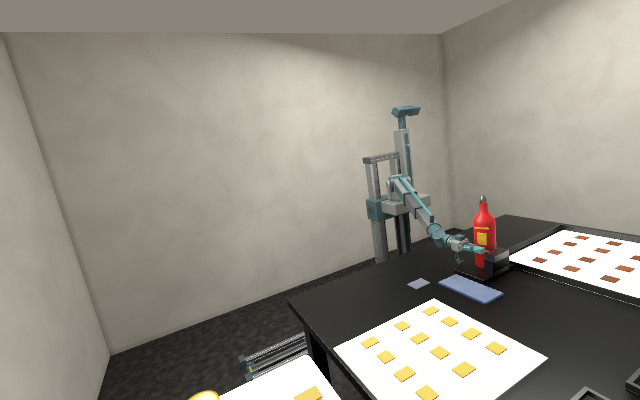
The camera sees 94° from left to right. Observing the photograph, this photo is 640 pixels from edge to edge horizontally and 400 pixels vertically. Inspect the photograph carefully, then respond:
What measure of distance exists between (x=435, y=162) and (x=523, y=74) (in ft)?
4.179

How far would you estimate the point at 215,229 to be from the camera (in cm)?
272.0

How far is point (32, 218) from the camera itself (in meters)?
1.769

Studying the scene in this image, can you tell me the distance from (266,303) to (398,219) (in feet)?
4.858

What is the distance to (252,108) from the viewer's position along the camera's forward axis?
2.742m

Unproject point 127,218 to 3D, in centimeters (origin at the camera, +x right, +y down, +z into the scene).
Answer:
(-153.4, 14.7, 240.7)

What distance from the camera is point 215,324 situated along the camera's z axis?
8.800ft

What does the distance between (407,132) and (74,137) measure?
8.187 feet

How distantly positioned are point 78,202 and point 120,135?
585mm

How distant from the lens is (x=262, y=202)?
2.885m

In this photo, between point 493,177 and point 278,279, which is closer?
point 278,279

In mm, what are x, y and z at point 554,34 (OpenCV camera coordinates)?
(2047, -1445, 2636)

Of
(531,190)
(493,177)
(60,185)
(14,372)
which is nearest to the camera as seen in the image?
(14,372)

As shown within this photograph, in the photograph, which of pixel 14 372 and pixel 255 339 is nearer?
pixel 14 372

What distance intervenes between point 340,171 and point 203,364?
2110 mm

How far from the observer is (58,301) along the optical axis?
5.997 feet

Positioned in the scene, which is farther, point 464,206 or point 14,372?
point 464,206

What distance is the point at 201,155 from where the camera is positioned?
2.597 m

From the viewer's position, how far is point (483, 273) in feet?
4.571

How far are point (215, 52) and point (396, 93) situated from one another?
1.964 m

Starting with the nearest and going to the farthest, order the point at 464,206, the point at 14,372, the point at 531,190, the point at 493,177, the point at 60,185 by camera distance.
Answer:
the point at 14,372 < the point at 60,185 < the point at 531,190 < the point at 493,177 < the point at 464,206

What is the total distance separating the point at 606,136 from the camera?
8.143 ft

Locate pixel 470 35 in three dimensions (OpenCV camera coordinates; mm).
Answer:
(1645, -1798, 3302)
